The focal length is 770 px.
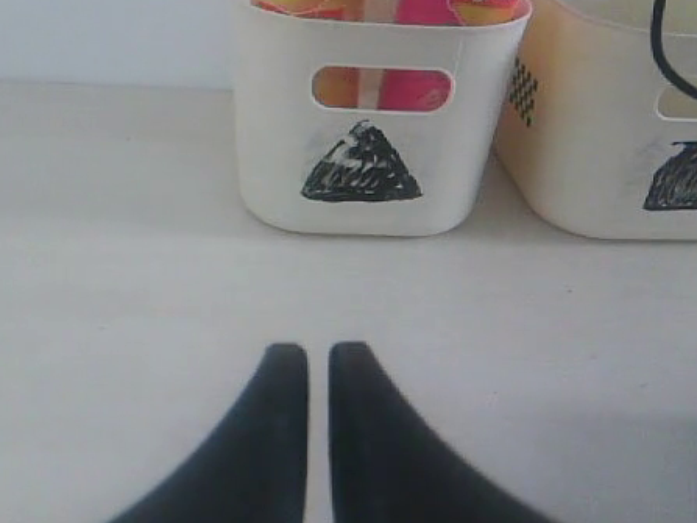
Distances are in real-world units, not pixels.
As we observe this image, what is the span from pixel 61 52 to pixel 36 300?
29.8cm

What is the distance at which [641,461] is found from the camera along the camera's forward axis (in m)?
0.353

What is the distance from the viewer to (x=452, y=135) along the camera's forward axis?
428 millimetres

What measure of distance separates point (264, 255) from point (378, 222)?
0.233ft

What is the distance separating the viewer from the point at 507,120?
1.763 feet

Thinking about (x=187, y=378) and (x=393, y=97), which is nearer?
(x=187, y=378)

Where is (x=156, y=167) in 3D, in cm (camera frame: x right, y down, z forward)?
(-13.3, -6.5, 52.5)

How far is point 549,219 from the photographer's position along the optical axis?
499mm

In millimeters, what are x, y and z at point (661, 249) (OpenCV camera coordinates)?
(199, -8, 499)

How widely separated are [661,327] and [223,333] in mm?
239

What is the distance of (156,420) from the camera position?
342 millimetres

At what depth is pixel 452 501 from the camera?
0.235 ft

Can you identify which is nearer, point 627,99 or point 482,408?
point 482,408

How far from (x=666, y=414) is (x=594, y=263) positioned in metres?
0.123

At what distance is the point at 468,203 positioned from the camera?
47.8 cm

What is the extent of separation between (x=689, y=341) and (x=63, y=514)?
32.4 cm

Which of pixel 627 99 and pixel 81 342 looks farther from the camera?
pixel 627 99

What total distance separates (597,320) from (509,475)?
0.429 feet

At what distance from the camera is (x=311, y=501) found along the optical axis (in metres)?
0.107

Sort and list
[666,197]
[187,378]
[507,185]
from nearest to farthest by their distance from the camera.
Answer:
1. [187,378]
2. [666,197]
3. [507,185]

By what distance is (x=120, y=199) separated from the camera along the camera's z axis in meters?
0.487

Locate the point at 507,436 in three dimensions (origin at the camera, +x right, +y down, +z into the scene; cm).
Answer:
(7.2, 7.9, 35.7)

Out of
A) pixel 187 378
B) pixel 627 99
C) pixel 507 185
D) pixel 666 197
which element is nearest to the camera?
pixel 187 378
